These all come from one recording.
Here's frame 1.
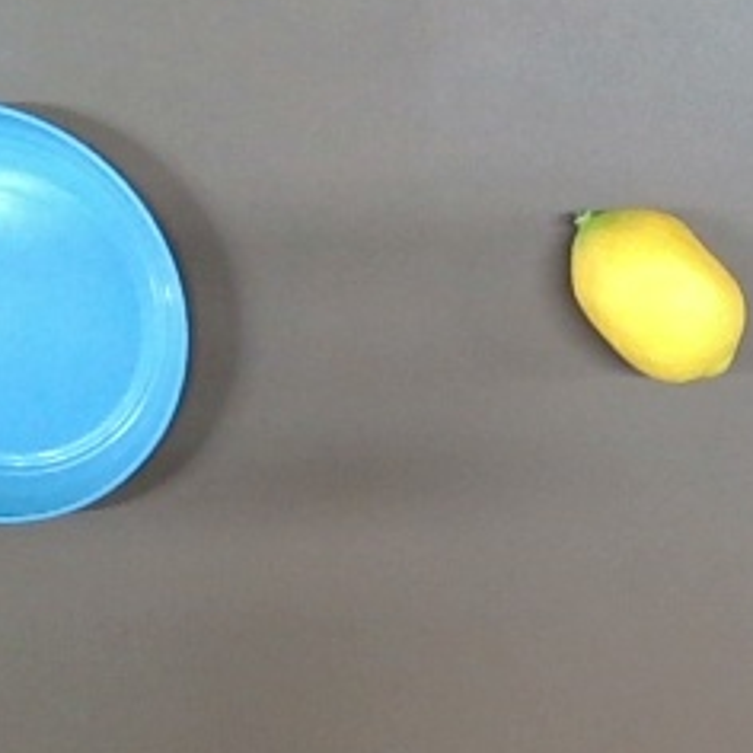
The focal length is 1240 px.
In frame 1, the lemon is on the right.
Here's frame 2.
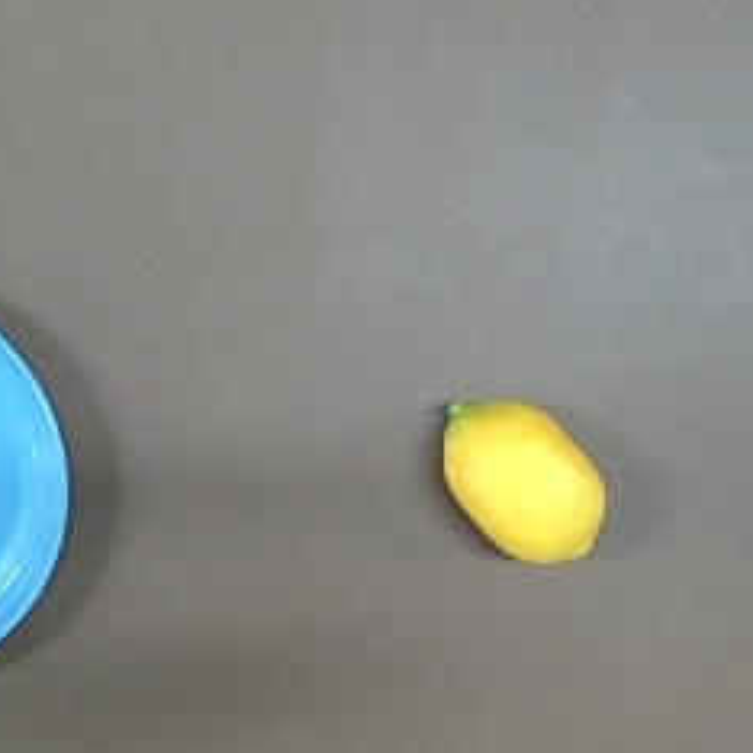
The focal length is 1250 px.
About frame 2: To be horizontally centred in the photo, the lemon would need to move left.
